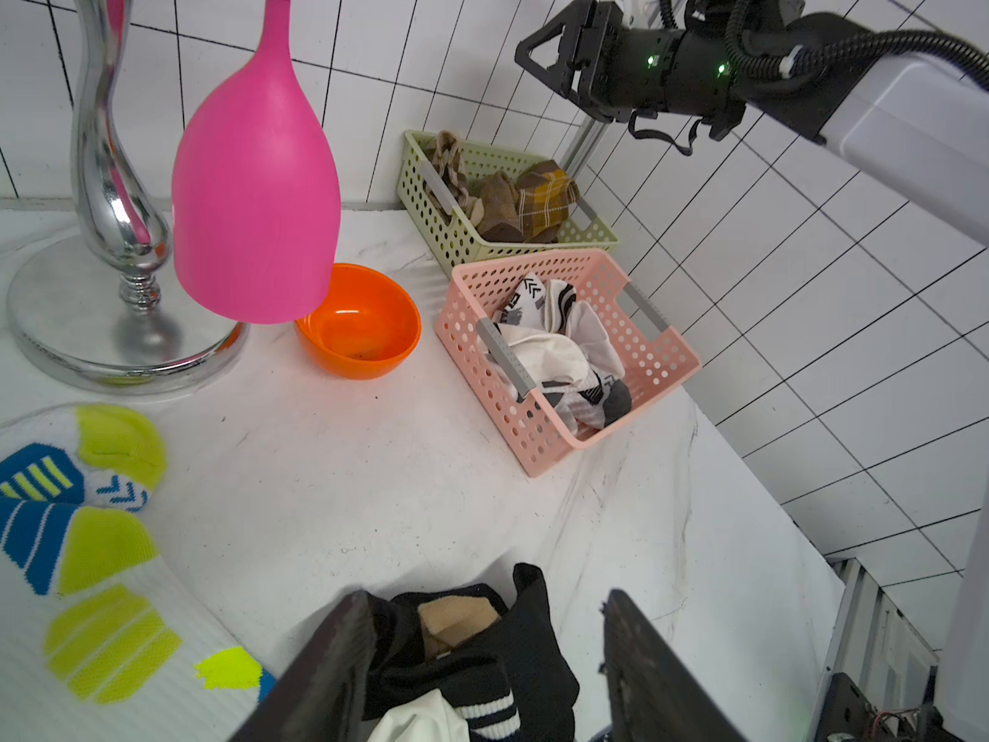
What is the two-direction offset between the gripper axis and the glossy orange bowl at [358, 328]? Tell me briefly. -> Move 4.3 inches to the left and 2.3 inches down.
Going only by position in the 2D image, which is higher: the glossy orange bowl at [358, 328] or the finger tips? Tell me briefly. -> In the 2D image, the glossy orange bowl at [358, 328] appears higher than the finger tips.
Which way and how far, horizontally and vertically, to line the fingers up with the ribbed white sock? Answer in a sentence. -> The lateral and vertical move bringing the gripper in line with the ribbed white sock is 8.4 inches to the left and 4.2 inches down.
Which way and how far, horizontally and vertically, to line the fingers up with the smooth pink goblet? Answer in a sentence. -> The lateral and vertical move bringing the gripper in line with the smooth pink goblet is 3.8 inches to the left and 2.8 inches up.
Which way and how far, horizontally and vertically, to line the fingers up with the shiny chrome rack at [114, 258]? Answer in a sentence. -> The lateral and vertical move bringing the gripper in line with the shiny chrome rack is 9.3 inches to the left and 1.1 inches up.
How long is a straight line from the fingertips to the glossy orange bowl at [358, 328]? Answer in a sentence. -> From the end effector fingertips to the glossy orange bowl it is 13.4 inches.
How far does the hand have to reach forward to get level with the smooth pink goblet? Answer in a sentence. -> Projected onto the approach axis, the distance from the fingertips to the smooth pink goblet comes to 5.5 inches.
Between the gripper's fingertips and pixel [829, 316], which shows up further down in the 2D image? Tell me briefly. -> In the 2D image, the gripper's fingertips appear further down.
